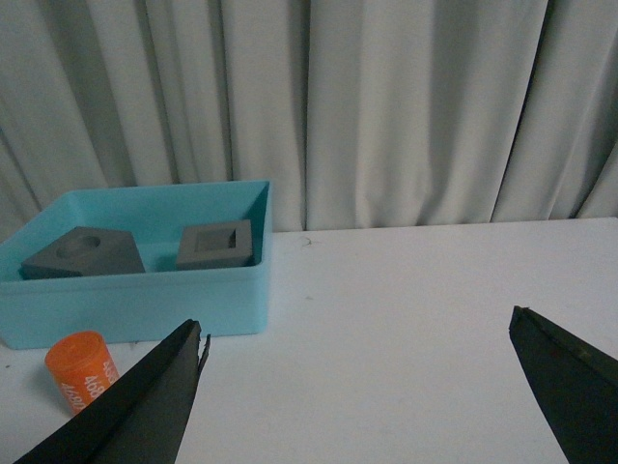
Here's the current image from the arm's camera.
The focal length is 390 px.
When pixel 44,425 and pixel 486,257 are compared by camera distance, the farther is pixel 486,257.
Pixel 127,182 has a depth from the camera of 613 mm.
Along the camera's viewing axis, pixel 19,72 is 504 mm out.
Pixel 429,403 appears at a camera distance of 374 mm.
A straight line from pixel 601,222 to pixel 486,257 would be 252 mm long.
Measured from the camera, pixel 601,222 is 656 mm away.
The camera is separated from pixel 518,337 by 96 mm.
